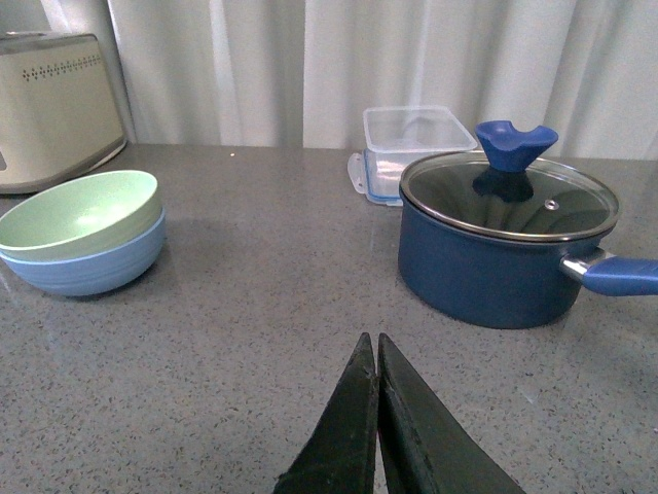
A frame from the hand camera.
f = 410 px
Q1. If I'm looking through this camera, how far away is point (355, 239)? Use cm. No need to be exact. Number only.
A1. 44

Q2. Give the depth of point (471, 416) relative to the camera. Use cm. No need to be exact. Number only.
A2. 25

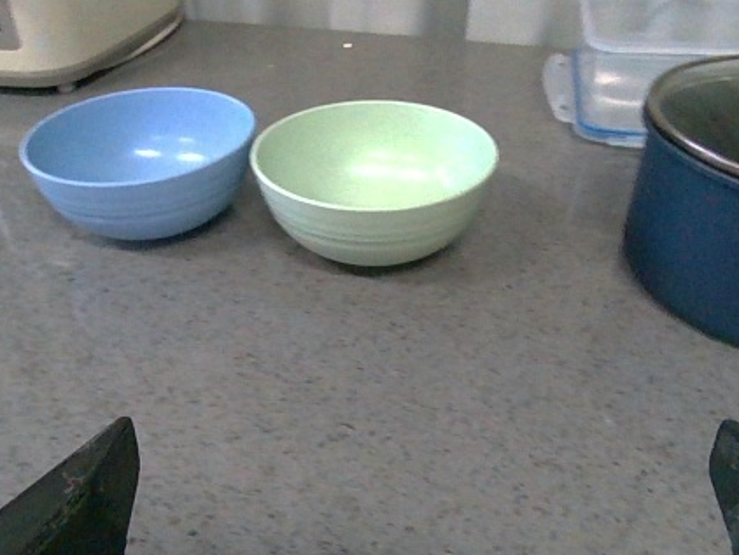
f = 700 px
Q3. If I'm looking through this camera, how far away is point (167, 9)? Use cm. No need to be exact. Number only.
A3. 72

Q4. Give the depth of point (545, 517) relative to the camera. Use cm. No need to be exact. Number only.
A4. 25

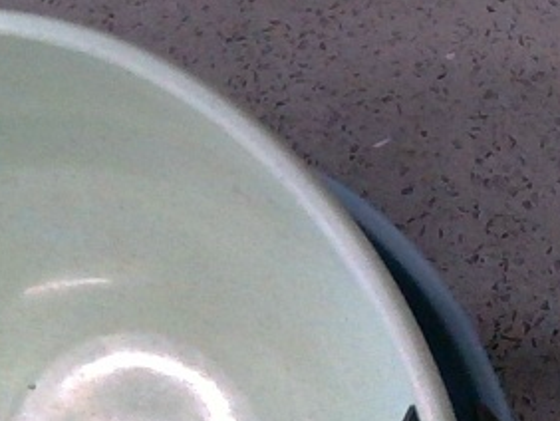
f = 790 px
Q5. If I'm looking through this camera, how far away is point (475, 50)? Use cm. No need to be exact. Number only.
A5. 20

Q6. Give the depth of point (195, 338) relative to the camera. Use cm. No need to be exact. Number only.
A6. 14

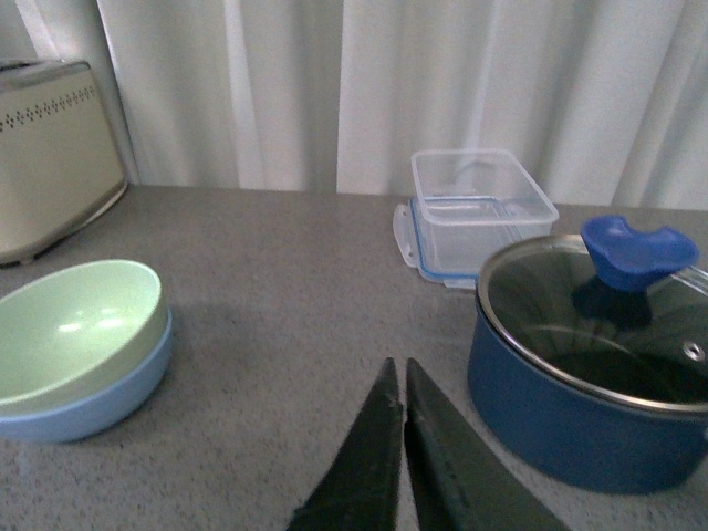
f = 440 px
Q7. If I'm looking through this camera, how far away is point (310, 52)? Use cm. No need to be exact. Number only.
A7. 56

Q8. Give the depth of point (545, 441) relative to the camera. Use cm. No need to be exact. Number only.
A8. 25

